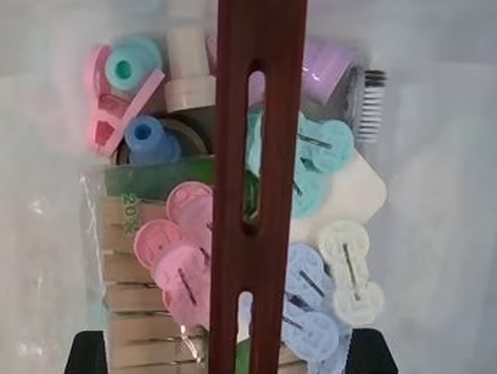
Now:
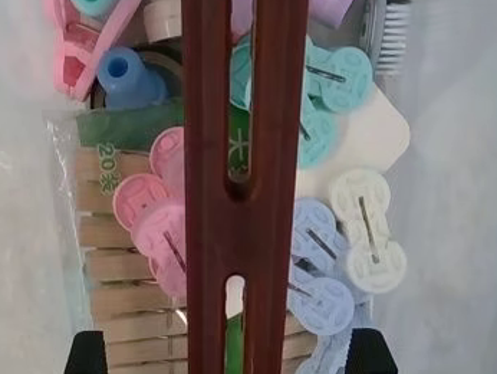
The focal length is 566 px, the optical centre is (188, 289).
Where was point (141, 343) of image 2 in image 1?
[152, 367]
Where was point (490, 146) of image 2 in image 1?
[453, 203]
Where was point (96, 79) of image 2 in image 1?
[123, 140]
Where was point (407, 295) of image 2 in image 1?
[386, 330]
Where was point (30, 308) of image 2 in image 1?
[54, 336]
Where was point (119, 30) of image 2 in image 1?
[145, 102]
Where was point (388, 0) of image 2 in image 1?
[366, 83]
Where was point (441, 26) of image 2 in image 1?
[410, 105]
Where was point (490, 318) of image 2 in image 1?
[459, 352]
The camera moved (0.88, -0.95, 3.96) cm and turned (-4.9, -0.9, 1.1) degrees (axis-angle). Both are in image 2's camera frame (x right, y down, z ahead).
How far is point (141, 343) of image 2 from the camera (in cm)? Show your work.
Same point in image 1: (152, 367)
Lens distortion: small
Corrected for the turn = (152, 367) rotated by (4.9, 0.9, -1.1) degrees = (162, 319)
Shift in y = 319 − 343 = -24 px
Pixels from centre = 319 − 289 = 30 px
Depth = (focal length × move down − pixels from centre × move ahead) ÷ shift = (566 × (-0.95) − 30 × 3.96) ÷ (-24) = (-537.7 − 118.8) ÷ (-24) = -656.5 ÷ (-24) = 27.4 cm
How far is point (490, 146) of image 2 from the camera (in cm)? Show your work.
Same point in image 1: (453, 203)
Lens distortion: small
Corrected for the turn = (453, 203) rotated by (4.9, 0.9, -1.1) degrees = (466, 147)
Shift in x = 466 − 490 = -24 px
Pixels from centre = 466 − 188 = 278 px
Depth = (focal length × move right − pixels from centre × move ahead) ÷ shift = (566 × 0.88 − 278 × 3.96) ÷ (-24) = (498.08 − 1100.88) ÷ (-24) = -602.8 ÷ (-24) = 25.1 cm
